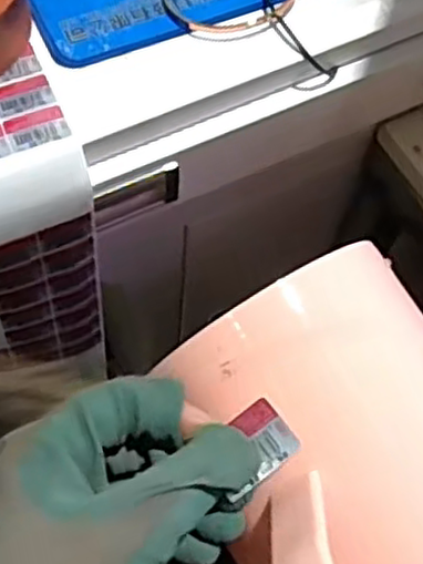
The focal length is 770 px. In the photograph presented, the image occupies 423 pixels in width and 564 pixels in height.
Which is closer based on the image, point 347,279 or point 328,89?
point 347,279

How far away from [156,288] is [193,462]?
0.37 metres

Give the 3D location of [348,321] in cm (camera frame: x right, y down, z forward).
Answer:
(6.1, 1.7, 34.9)

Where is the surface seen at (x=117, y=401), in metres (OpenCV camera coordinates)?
(-0.036, 0.045, 0.300)

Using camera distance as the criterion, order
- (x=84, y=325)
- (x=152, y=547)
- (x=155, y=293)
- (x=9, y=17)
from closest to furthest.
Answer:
1. (x=152, y=547)
2. (x=9, y=17)
3. (x=84, y=325)
4. (x=155, y=293)

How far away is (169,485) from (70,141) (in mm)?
219

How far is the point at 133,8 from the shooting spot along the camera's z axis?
0.47 meters

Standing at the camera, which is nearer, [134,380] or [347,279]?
[134,380]

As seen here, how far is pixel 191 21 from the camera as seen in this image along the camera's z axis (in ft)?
1.54

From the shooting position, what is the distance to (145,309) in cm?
65.9

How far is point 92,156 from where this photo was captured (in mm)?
434

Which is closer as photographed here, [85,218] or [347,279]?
[347,279]

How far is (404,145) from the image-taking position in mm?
579

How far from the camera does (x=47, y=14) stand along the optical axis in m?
0.46

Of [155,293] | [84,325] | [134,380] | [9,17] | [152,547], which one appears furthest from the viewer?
[155,293]

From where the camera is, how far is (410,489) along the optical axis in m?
0.34

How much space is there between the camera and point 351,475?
0.33 metres

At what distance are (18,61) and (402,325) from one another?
0.27m

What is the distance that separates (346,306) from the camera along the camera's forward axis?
35.1 centimetres

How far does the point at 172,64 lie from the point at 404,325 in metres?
0.21

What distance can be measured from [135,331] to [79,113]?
0.886ft

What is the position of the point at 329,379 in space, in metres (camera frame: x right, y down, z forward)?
(0.051, 0.041, 0.341)

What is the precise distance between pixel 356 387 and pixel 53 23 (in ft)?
0.93
